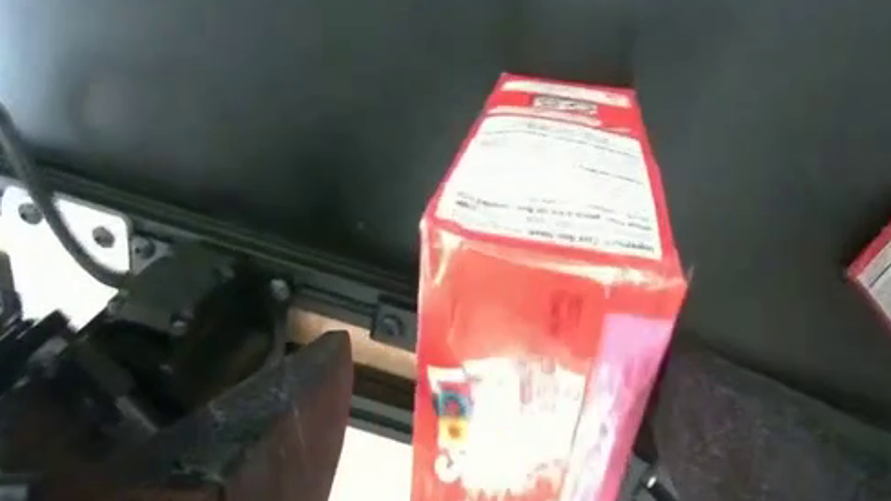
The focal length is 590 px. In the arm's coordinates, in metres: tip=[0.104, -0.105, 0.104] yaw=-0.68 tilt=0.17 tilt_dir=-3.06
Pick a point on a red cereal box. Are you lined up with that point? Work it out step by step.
Red cereal box: pixel (558, 314)
Going straight down, the gripper lands at: (498, 356)
Error right in the image ≈ 0.008 m
Error up in the image ≈ 0.020 m
Image right, in the arm's axes = (cos(yaw), sin(yaw)) = (cos(-0.68), sin(-0.68)) = (0.778, -0.629)
Image up, in the arm's axes = (-sin(yaw), cos(yaw)) = (0.629, 0.778)
Move = error right × image right + error up × image up = 0.008 × (0.778, -0.629) + 0.020 × (0.629, 0.778) = (0.019, 0.011) m
Goal = tip + move = (0.104, -0.105) + (0.019, 0.011) = (0.123, -0.094) m
Length of the move = √(0.019² + 0.011²) = 0.022 m
Lined up (within 0.02 m)? 0.022 ≥ 0.02, so no
